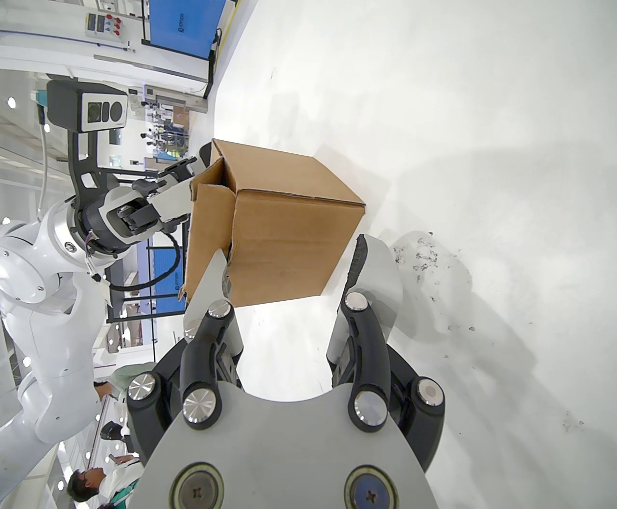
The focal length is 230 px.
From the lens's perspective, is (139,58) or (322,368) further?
(139,58)

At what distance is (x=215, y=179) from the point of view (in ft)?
0.42

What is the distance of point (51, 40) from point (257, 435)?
481.8 centimetres

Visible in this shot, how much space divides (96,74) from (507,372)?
16.388ft

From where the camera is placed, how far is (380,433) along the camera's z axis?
5.3 centimetres

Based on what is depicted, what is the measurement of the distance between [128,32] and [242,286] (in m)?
4.95

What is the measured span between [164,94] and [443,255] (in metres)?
5.11

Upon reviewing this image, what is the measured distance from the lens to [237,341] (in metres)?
0.09

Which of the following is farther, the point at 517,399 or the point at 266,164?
the point at 266,164

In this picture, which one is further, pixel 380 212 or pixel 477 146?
pixel 380 212

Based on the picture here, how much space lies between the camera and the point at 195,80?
368.2 centimetres

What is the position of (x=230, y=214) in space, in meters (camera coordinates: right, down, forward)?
(-0.029, -0.016, 0.111)

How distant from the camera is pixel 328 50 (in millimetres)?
166

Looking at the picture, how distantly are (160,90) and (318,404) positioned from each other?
5.17 metres

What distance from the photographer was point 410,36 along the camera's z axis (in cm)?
10.6

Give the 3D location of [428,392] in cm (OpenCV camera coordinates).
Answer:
(4.0, 4.1, 6.4)

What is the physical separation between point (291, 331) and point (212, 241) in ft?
0.50

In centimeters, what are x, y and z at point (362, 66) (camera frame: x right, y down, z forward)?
(4.5, -11.3, 13.7)

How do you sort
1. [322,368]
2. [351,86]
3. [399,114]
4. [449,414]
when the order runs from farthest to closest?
[322,368] → [351,86] → [399,114] → [449,414]

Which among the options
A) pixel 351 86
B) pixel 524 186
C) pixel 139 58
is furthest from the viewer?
pixel 139 58

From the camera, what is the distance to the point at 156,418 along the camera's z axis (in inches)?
2.43

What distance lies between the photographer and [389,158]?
4.86 inches

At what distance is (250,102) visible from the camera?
13.01 inches
